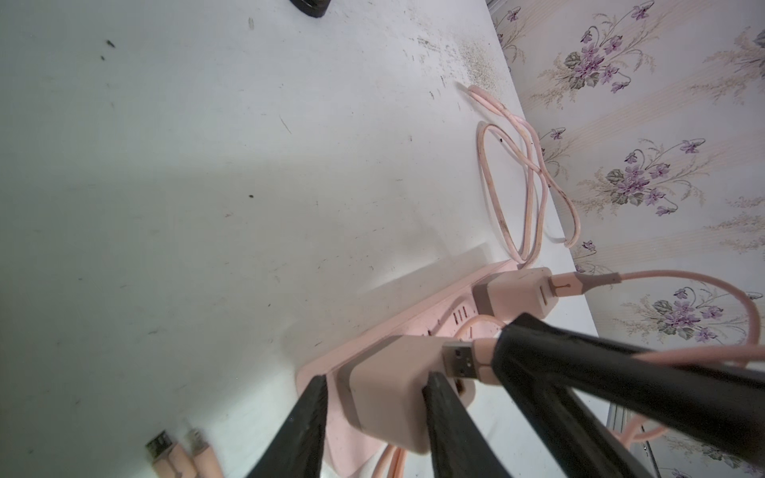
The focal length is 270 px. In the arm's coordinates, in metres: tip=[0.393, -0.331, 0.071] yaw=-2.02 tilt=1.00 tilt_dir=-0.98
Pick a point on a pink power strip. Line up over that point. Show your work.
Pink power strip: pixel (439, 314)
Spot straight below the gripper: (378, 387)
Gap right in the picture ≈ 0.078 m
Gap up in the picture ≈ 0.029 m
Picture right, in the arm's axes = (cos(yaw), sin(yaw)) = (cos(-2.02), sin(-2.02)) = (-0.434, -0.901)
Picture up, in the arm's axes = (-sin(yaw), cos(yaw)) = (0.901, -0.434)
Move = gap right · picture right + gap up · picture up = 0.078 · (-0.434, -0.901) + 0.029 · (0.901, -0.434) = (-0.008, -0.083) m
New position = tip + move = (0.393, -0.331) + (-0.008, -0.083) = (0.385, -0.414) m
Length of the move = √((-0.008)² + (-0.083)²) = 0.083 m
Lined up before the move (within 0.02 m)? 0.083 ≥ 0.02, so no
